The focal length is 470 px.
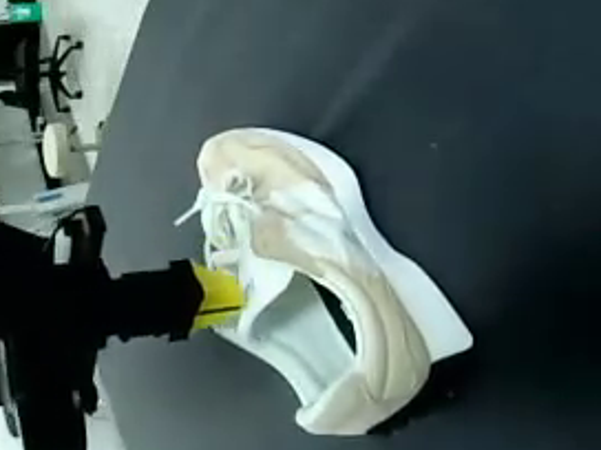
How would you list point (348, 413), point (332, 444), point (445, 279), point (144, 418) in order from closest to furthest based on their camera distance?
point (348, 413) → point (445, 279) → point (332, 444) → point (144, 418)

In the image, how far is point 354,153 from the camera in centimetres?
36.0

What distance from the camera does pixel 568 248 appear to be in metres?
0.241

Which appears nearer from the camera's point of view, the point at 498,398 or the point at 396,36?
the point at 498,398

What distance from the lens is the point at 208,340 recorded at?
1.834 feet

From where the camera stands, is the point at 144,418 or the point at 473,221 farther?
the point at 144,418

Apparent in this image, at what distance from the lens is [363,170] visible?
35.5 centimetres

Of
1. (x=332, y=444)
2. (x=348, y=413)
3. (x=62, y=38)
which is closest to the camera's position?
(x=348, y=413)

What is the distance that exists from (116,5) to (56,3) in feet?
5.168

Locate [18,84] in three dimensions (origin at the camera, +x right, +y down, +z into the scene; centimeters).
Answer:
(-237.4, -135.9, 348.0)

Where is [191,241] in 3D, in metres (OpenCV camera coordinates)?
(-0.133, 0.020, 0.561)

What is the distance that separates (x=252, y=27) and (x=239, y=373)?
374mm

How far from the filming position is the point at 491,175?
277 millimetres

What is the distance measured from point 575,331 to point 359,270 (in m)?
0.145

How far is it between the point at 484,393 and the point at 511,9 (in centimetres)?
24.2

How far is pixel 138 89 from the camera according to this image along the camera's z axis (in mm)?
632

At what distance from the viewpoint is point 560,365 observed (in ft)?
0.802

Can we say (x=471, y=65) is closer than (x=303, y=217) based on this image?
Yes

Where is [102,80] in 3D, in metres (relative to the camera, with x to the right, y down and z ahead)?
(-1.243, -1.006, 2.811)

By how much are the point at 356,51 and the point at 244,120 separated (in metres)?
0.156

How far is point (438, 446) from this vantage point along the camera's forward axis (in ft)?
1.024

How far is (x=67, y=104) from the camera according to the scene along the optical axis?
3.453 meters

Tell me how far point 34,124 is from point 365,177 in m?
4.419
